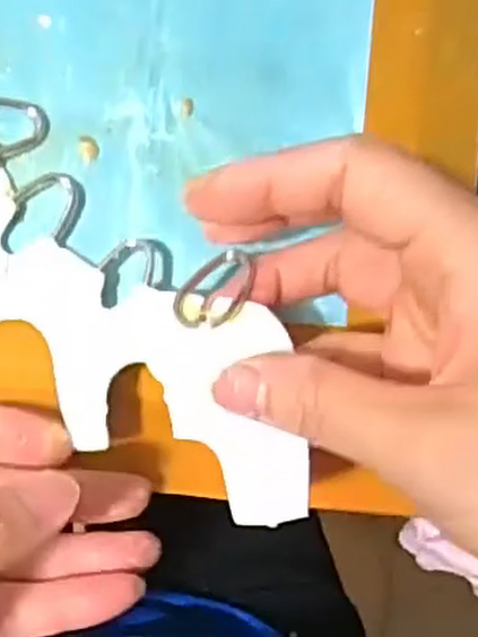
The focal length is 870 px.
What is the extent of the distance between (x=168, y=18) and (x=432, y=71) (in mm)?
89

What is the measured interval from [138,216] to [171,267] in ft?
0.062

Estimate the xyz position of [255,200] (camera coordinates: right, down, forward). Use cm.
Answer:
(0.4, -2.8, 22.8)

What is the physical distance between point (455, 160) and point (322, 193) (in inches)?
4.15

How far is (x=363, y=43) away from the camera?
0.308 metres

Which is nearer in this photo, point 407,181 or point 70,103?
point 407,181

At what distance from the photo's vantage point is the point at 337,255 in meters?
0.259

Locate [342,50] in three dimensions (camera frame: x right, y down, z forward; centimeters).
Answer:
(3.2, -8.4, 30.6)

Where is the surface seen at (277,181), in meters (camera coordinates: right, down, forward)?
(0.009, -0.032, 0.224)

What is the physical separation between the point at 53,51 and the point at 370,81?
103 mm

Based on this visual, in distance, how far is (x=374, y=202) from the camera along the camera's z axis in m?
0.216

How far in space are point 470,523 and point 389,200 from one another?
0.250 feet

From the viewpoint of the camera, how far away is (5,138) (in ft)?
0.895

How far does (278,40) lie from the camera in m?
0.301

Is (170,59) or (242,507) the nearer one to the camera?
(242,507)

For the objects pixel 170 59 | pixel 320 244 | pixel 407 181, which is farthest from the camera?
pixel 170 59

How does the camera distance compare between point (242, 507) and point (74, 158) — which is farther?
point (74, 158)

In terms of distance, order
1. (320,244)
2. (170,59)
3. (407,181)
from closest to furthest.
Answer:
(407,181) < (320,244) < (170,59)

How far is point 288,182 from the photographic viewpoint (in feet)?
0.734

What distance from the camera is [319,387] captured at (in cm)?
21.3

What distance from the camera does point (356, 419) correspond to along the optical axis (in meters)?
0.205

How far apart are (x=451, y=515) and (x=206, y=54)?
171 mm

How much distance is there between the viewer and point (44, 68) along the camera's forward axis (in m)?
0.282
